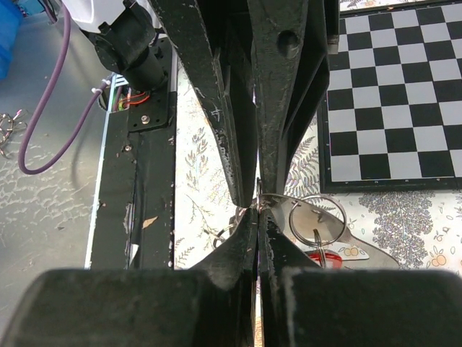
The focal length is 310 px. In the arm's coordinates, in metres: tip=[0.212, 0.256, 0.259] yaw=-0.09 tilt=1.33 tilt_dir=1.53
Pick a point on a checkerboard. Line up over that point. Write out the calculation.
Checkerboard: at (441, 115)
Where the gripper would land: (299, 281)
Gap right in the picture ≈ 0.195 m
Gap up in the picture ≈ 0.198 m
Picture right, in the arm's axes = (cos(yaw), sin(yaw)) = (cos(-0.09), sin(-0.09)) = (0.996, -0.090)
Picture up, in the arm's axes = (-sin(yaw), cos(yaw)) = (0.090, 0.996)
Move = gap right × picture right + gap up × picture up = 0.195 × (0.996, -0.090) + 0.198 × (0.090, 0.996) = (0.212, 0.180) m
New position = tip + move = (0.212, 0.256) + (0.212, 0.180) = (0.424, 0.436) m
Length of the move = √(0.212² + 0.180²) = 0.278 m
Lined up to begin with (within 0.02 m)? 0.278 ≥ 0.02, so no
